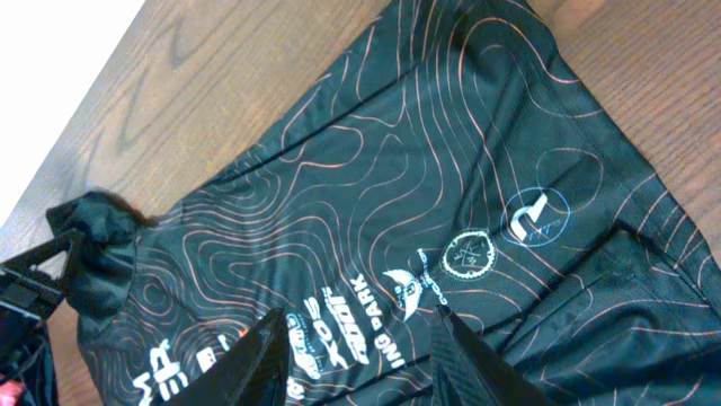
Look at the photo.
Query: camera to the spot at pixel (487,42) distance pls
Result: 260 mm
Query: closest to cam between the spot at pixel (368,104) and the spot at pixel (700,287)?
Result: The spot at pixel (700,287)
Query: Depth estimate for the spot at pixel (319,108), please.
Result: 323 mm
Query: Determine the distance from the spot at pixel (368,104) to the spot at pixel (487,42).
Result: 99 mm
Query: Where along the depth axis is the spot at pixel (504,306), counting from the camera?
Result: 263 mm
Query: Q: distance between the spot at pixel (676,204) and the spot at pixel (504,306)?
Result: 122 mm
